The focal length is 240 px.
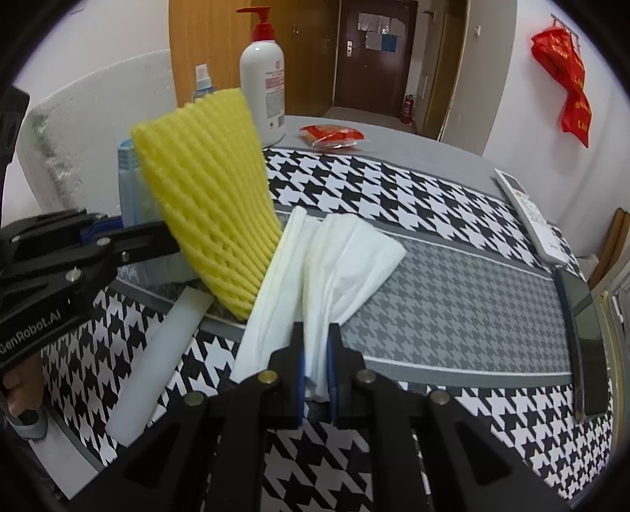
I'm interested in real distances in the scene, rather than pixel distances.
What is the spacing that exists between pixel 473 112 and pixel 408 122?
2193 mm

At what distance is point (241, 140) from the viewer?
100mm

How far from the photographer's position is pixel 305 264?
134mm

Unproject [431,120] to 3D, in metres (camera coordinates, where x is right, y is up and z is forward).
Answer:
(1.238, 1.579, 2.006)

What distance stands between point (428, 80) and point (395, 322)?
3075 mm

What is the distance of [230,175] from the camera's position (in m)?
0.099

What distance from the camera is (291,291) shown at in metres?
0.130

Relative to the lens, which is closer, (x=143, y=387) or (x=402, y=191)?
(x=143, y=387)

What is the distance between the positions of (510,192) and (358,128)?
0.258 meters

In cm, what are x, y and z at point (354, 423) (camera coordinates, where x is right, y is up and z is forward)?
(1.3, -5.1, 6.7)

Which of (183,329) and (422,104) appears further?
(422,104)

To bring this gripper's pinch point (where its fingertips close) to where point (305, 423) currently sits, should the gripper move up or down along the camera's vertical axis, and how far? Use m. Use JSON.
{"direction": "down", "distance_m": 0.039}

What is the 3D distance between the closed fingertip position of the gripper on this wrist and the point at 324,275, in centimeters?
3.3

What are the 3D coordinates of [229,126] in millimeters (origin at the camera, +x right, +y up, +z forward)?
(-39, 65, 92)

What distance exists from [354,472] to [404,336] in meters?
0.081

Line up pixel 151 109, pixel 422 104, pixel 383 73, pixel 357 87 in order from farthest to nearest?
pixel 357 87
pixel 383 73
pixel 422 104
pixel 151 109

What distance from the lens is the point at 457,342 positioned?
128 mm

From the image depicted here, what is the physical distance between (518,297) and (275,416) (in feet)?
0.669

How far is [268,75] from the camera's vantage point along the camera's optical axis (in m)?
0.210

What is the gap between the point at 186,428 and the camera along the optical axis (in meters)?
0.051

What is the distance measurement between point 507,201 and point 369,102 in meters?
3.593

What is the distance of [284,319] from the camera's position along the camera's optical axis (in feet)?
0.406

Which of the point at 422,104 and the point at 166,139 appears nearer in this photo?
the point at 166,139

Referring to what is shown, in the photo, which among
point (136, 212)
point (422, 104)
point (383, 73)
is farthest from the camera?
point (383, 73)

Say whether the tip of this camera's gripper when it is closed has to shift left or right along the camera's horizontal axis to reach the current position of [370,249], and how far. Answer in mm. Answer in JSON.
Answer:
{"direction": "right", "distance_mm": 34}

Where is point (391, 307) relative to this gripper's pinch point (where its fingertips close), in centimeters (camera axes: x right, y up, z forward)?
(4.6, 1.2, 1.4)

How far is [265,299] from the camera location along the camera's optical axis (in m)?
0.125
